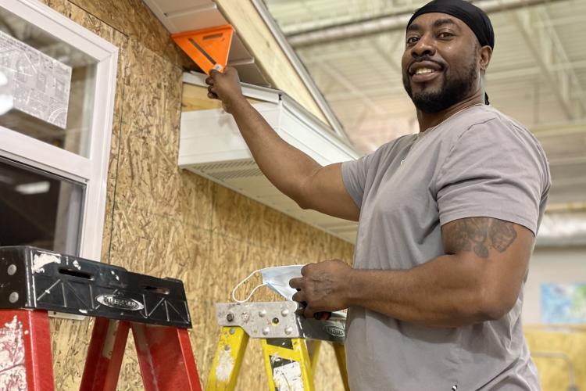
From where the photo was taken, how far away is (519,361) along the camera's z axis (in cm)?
167

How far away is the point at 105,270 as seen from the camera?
1.64 m

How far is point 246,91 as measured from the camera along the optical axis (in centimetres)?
319

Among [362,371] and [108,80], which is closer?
[362,371]

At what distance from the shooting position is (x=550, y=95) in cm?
1000

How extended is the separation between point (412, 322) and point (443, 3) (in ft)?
3.03

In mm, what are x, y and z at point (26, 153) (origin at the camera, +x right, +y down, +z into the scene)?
(-977, -154, 2494)

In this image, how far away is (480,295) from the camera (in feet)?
4.93

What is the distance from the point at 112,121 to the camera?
2.90 metres

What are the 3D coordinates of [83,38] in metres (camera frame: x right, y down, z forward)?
(-0.86, -0.64, 2.79)

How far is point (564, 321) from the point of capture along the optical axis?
16.0 metres

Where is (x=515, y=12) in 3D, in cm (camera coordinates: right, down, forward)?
(242, -200, 740)

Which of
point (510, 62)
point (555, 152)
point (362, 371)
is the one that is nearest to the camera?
point (362, 371)

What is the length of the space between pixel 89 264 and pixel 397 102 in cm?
941

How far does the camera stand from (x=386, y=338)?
169 centimetres

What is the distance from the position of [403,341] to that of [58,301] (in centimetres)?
82

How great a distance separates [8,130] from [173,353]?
1129 mm

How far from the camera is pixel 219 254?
353cm

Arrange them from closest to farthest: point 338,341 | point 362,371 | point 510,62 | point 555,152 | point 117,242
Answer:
point 362,371 → point 338,341 → point 117,242 → point 510,62 → point 555,152

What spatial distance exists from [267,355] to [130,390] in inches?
47.9

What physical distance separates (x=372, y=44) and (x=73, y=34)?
6.22 m

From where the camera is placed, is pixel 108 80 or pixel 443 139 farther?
pixel 108 80

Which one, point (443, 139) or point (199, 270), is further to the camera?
point (199, 270)
